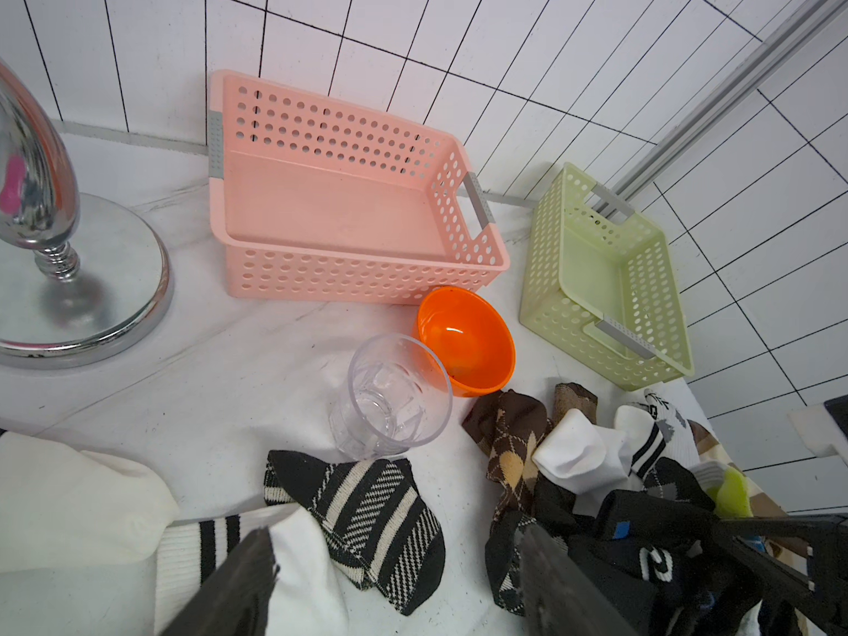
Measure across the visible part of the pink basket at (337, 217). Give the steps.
Actual size ≈ 22.3 cm
Edge pixels: (354, 300), (361, 107)
Apparent size = √((361 - 354)² + (300 - 107)²) = 193 px
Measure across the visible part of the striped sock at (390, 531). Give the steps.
Actual size ≈ 13.3 cm
Edge pixels: (310, 456), (440, 578)
Apparent size = √((440 - 310)² + (578 - 456)²) = 178 px
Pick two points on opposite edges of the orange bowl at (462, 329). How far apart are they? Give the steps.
Actual size ≈ 11.0 cm
Edge pixels: (436, 289), (499, 389)
Apparent size = √((499 - 436)² + (389 - 289)²) = 118 px
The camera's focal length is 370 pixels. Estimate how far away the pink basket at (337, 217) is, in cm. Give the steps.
Distance from the camera = focal length × actual size / apparent size = 370 × 22.3 / 193 = 42.8 cm
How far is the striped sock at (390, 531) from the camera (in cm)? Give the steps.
Distance from the camera = focal length × actual size / apparent size = 370 × 13.3 / 178 = 27.6 cm
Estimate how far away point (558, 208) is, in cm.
52.8
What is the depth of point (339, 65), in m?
0.41
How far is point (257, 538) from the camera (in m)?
0.09
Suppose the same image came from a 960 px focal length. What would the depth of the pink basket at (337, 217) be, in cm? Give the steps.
Distance from the camera = focal length × actual size / apparent size = 960 × 22.3 / 193 = 110.9 cm
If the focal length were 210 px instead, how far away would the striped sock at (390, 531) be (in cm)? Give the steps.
Distance from the camera = focal length × actual size / apparent size = 210 × 13.3 / 178 = 15.7 cm
